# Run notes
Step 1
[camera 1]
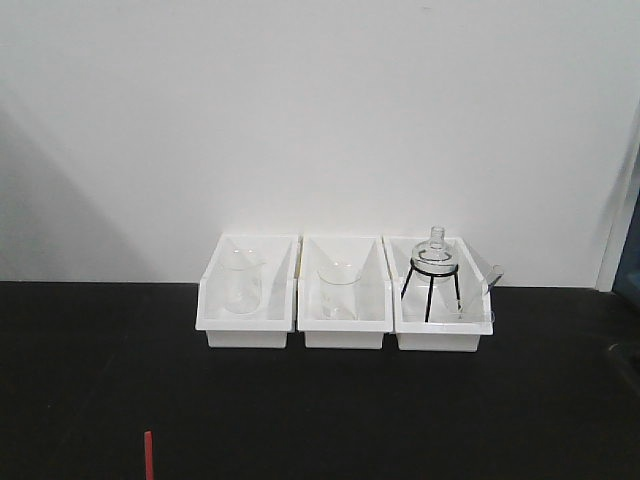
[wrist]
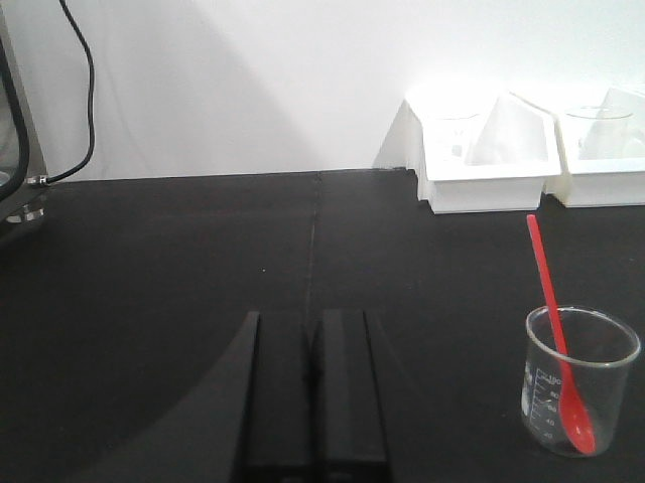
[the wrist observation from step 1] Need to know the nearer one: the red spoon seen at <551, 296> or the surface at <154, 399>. the red spoon seen at <551, 296>
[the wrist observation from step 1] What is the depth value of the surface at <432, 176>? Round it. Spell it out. twenty-three inches
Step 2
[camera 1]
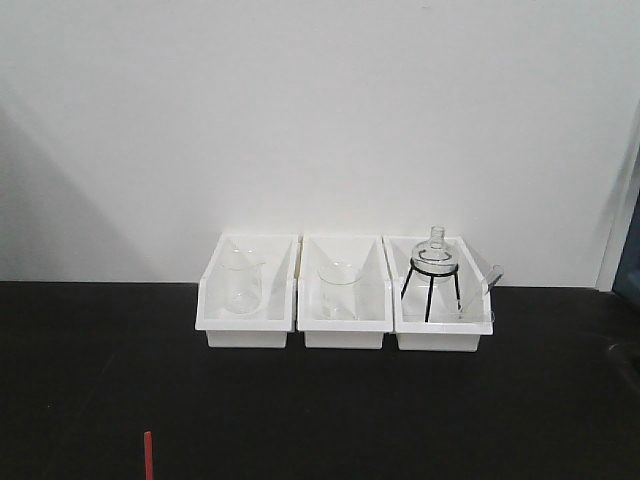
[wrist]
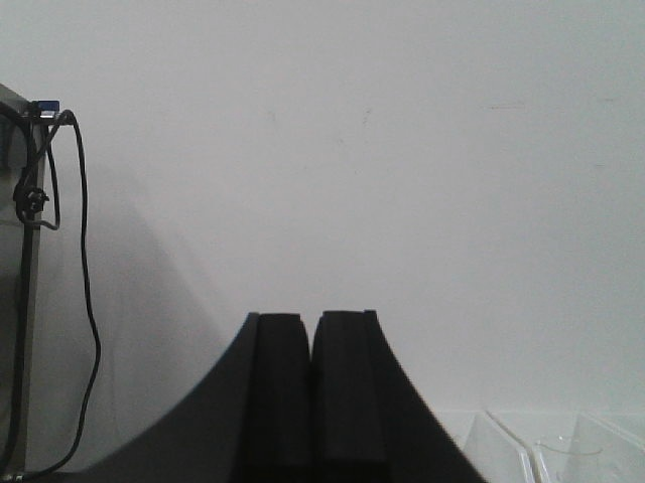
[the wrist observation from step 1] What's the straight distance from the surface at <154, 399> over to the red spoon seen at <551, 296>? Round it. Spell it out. eleven inches
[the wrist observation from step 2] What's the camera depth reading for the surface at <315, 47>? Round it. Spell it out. thirty-five inches
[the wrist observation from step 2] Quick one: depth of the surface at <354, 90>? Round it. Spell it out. thirty-five inches
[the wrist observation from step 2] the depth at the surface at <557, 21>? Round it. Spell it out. thirty-five inches
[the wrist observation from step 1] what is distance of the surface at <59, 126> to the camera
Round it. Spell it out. thirty-two inches
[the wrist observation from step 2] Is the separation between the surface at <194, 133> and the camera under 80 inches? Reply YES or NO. YES
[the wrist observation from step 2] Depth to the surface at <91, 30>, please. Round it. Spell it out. thirty-six inches
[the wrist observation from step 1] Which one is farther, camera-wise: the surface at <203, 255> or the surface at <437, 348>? the surface at <203, 255>
